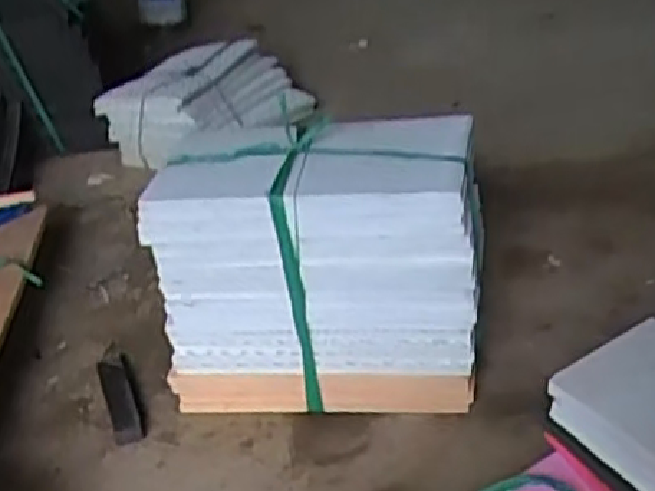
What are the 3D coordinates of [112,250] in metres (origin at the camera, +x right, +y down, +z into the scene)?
(-0.278, 0.007, 1.223)

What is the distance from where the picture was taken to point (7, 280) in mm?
1027

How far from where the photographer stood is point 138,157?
142.9 centimetres

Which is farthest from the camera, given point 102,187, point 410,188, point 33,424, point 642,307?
point 102,187

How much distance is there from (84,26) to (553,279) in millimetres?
783

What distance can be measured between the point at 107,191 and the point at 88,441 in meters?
0.579

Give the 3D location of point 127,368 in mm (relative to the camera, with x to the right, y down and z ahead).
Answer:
(-208, 128, 983)

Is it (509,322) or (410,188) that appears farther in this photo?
(509,322)

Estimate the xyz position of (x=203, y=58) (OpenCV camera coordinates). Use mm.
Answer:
(-195, -295, 1480)

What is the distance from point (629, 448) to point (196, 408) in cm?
44.1

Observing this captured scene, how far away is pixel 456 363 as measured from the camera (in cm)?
86.0

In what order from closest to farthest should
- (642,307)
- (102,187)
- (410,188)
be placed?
(410,188)
(642,307)
(102,187)

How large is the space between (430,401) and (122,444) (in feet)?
0.957

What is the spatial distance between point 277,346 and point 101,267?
1.320ft

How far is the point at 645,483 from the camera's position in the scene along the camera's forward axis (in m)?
0.626

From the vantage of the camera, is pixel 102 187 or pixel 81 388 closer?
pixel 81 388

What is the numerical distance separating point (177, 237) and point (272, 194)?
99 millimetres

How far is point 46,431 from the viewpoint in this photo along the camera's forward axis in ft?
3.058

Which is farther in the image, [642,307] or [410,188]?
[642,307]

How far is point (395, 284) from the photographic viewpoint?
83.4 centimetres

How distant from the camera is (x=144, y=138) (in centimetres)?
140.9

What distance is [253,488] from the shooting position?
2.707 ft

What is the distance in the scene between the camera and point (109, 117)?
1.431m
